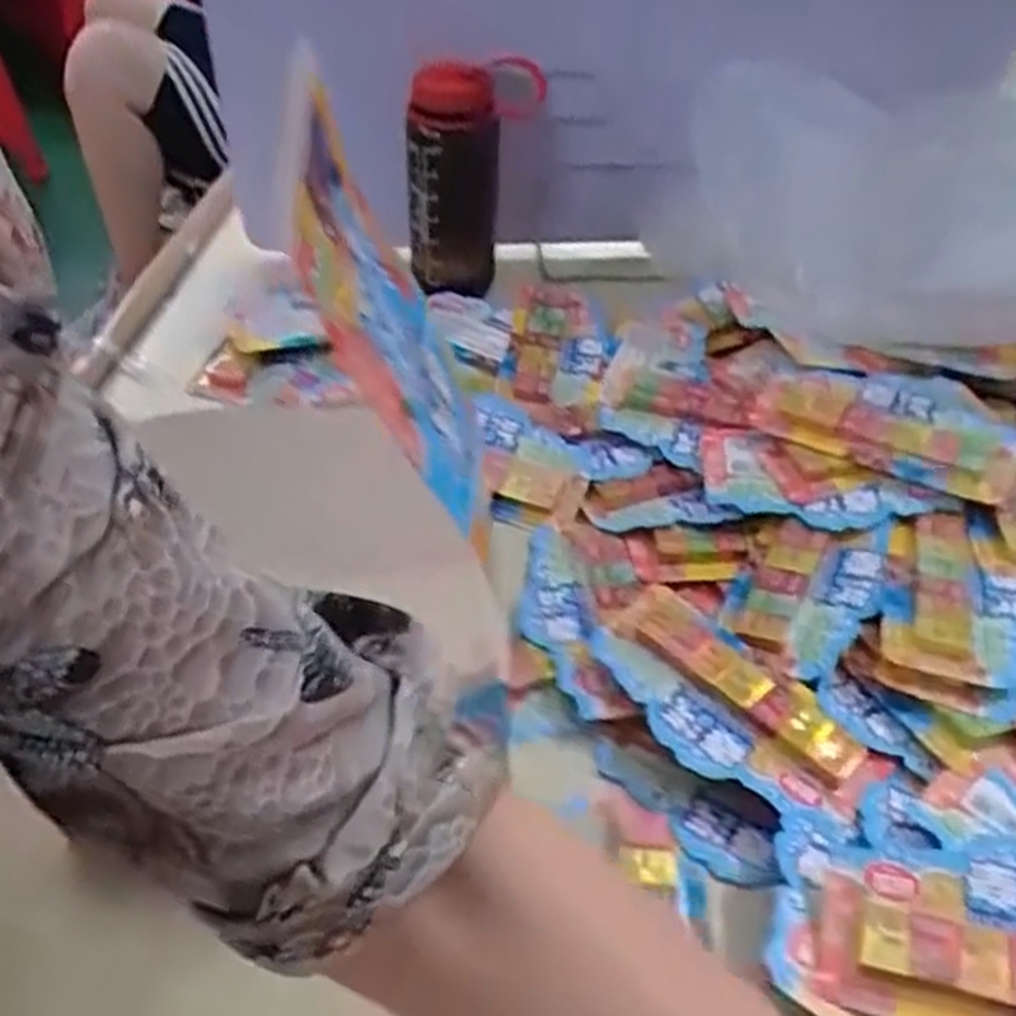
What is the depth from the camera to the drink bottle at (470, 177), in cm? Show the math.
Edges: (493, 58), (475, 297)
Real size across the view ~ 17.7 cm
Size in pixels = sqrt((493 - 475)**2 + (297 - 58)**2) = 240 px
Focal length ~ 970 px
Distance from the camera = focal length * real size / size in pixels = 970 * 17.7 / 240 = 71.5 cm
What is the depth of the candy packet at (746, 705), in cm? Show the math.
Edges: (598, 628), (855, 814)
Real size across the view ~ 15.3 cm
Size in pixels = sqrt((855 - 598)**2 + (814 - 628)**2) = 317 px
Distance from the camera = focal length * real size / size in pixels = 970 * 15.3 / 317 = 46.8 cm
